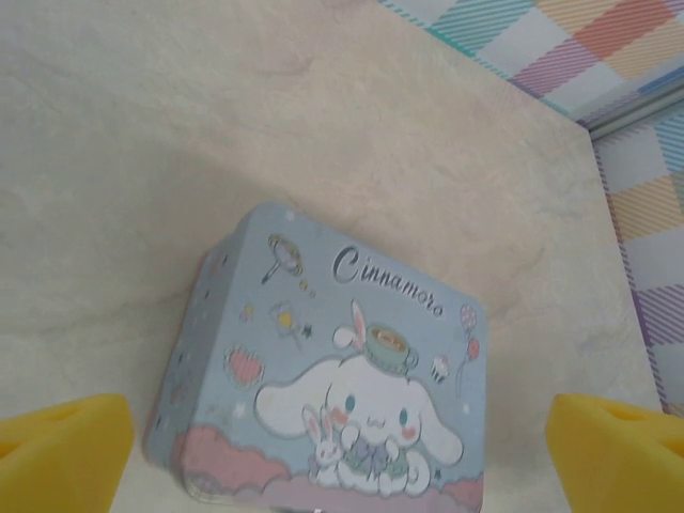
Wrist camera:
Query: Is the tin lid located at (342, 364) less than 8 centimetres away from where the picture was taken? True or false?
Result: False.
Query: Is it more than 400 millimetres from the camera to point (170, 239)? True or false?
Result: False.
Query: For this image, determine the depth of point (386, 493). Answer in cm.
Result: Somewhere near 19.8 centimetres.
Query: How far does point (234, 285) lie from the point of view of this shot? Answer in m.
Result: Somewhere near 0.181 metres.
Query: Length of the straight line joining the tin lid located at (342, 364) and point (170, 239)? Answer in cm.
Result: ~12.6 centimetres
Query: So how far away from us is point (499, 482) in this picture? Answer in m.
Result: It's about 0.353 metres away.
